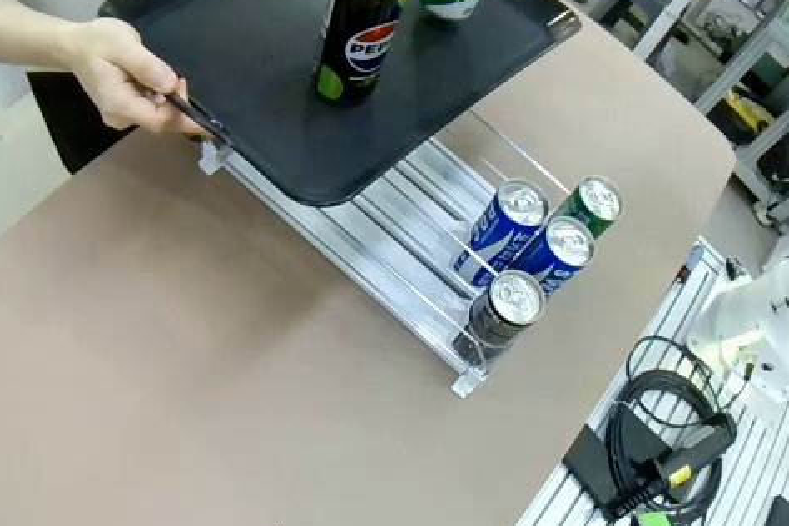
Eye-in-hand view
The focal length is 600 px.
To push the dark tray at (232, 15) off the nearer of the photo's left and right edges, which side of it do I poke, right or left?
right
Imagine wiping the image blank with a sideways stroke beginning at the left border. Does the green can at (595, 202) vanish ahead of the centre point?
no
